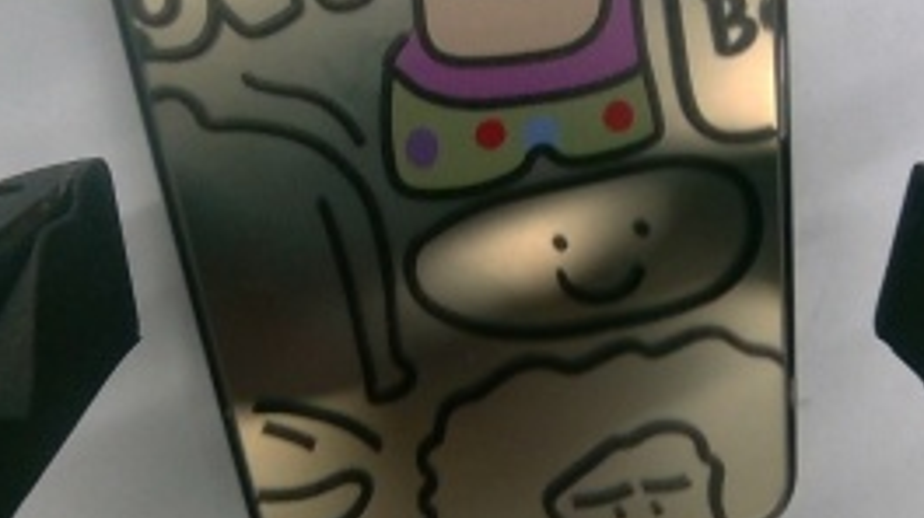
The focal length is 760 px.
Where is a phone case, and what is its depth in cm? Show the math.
Pixel: (449, 5)
Edge pixels: (174, 211), (786, 192)
Apparent size = √((786 − 174)² + (211 − 192)²) = 612 px
True size ≈ 7.9 cm
Depth = focal length × true size ÷ apparent size = 760 × 7.9 ÷ 612 = 9.8 cm
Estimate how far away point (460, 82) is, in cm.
9.3
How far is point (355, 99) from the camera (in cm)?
9.3
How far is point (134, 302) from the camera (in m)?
0.101
